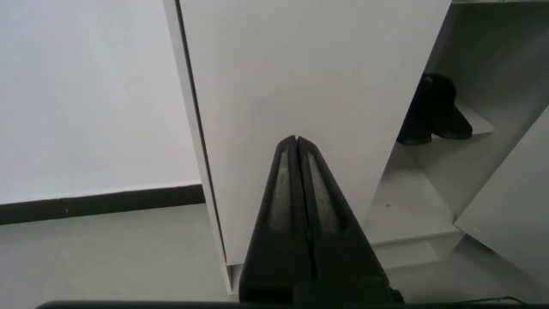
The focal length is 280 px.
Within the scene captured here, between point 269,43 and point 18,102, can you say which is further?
point 18,102

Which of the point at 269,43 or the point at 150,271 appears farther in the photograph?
the point at 150,271

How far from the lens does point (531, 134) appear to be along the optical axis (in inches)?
16.38

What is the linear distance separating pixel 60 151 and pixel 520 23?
86.7 cm

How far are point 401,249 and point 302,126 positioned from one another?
0.530 meters

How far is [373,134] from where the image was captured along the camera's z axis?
13.10 inches

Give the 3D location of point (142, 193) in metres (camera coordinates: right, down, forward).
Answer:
(-0.328, 0.090, 0.705)

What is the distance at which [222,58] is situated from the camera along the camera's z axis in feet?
0.754

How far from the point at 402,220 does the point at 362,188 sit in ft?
0.830

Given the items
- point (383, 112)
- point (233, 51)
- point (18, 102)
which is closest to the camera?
point (233, 51)

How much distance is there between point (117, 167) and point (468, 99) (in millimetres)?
754

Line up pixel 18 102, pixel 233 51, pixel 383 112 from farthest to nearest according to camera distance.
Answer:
pixel 18 102
pixel 383 112
pixel 233 51

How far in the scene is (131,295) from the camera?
1.903ft

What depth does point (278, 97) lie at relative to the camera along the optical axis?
10.51 inches

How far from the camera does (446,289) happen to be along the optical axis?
2.066 ft

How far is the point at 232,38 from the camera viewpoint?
22.1 cm

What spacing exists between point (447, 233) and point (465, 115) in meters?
0.241

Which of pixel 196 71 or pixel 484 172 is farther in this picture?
pixel 484 172

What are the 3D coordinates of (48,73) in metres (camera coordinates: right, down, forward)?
(-0.390, -0.146, 0.485)

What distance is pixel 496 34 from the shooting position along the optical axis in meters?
0.467

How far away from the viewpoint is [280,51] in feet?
0.780

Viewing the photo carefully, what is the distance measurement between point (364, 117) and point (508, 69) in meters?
0.330

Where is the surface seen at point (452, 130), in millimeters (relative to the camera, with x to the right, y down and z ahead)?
(291, -45, 453)
